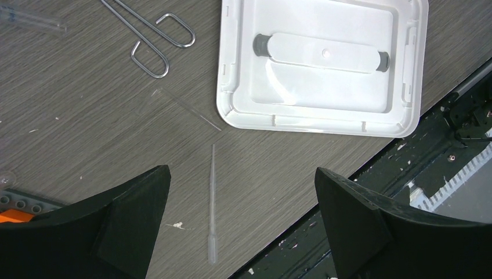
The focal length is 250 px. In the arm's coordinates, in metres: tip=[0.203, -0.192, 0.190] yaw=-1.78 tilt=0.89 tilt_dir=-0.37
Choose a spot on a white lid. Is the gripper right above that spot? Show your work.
White lid: pixel (317, 87)
Going straight down, the gripper lands at: (216, 154)
Gap right in the picture ≈ 0.137 m
Gap up in the picture ≈ 0.090 m
Picture right, in the arm's axes = (cos(yaw), sin(yaw)) = (cos(-1.78), sin(-1.78)) = (-0.208, -0.978)
Picture up, in the arm's axes = (-sin(yaw), cos(yaw)) = (0.978, -0.208)
Move = gap right · picture right + gap up · picture up = 0.137 · (-0.208, -0.978) + 0.090 · (0.978, -0.208) = (0.060, -0.153) m
New position = tip + move = (0.203, -0.192) + (0.060, -0.153) = (0.263, -0.345) m
Distance to move = √(0.060² + (-0.153)²) = 0.164 m
Lined up (within 0.02 m)? 0.164 ≥ 0.02, so no
